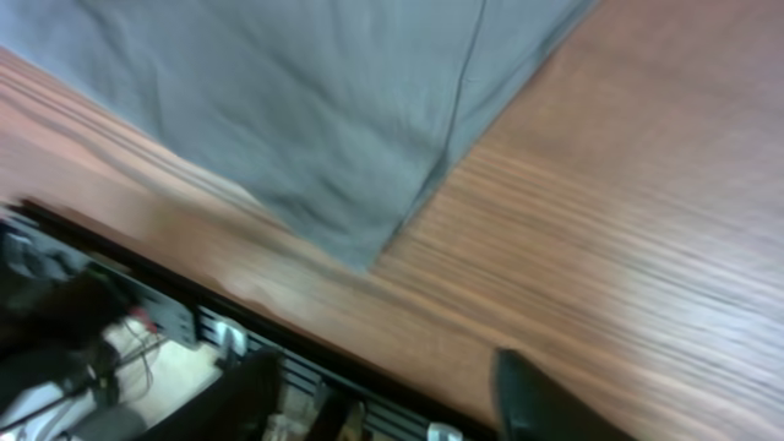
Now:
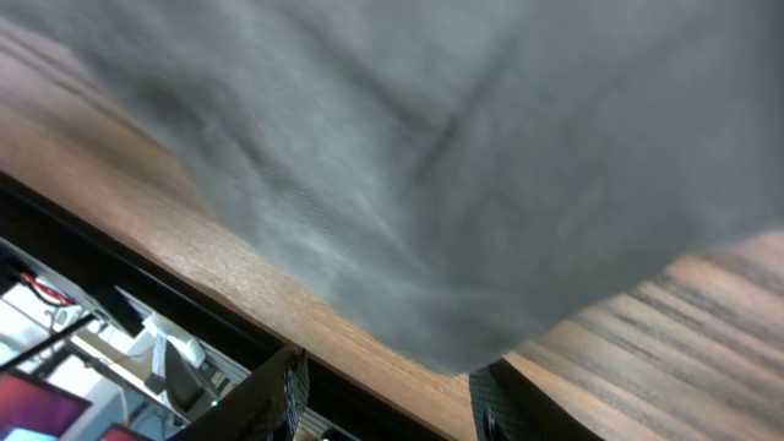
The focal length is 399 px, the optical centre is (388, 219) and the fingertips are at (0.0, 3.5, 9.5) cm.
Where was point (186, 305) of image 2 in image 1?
[240, 316]
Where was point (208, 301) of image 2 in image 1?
[253, 313]
